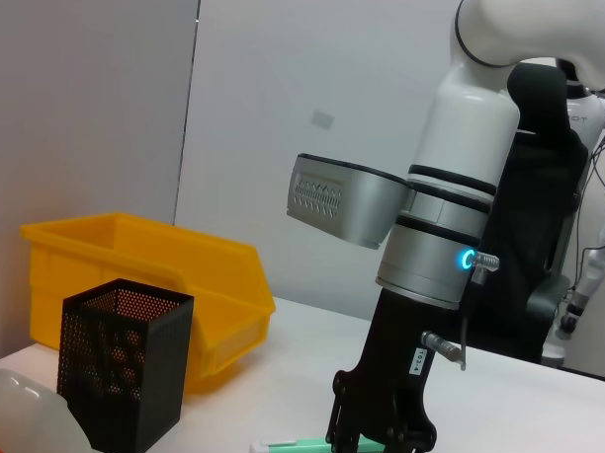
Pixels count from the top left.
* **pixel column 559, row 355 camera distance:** 2.29 metres
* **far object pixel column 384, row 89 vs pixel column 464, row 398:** pixel column 384, row 89
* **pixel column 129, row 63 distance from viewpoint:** 0.71 metres
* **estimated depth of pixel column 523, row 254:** 1.67 metres
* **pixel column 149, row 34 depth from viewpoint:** 0.74 metres
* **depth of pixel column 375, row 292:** 0.87 metres
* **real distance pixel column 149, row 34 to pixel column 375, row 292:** 0.46 metres
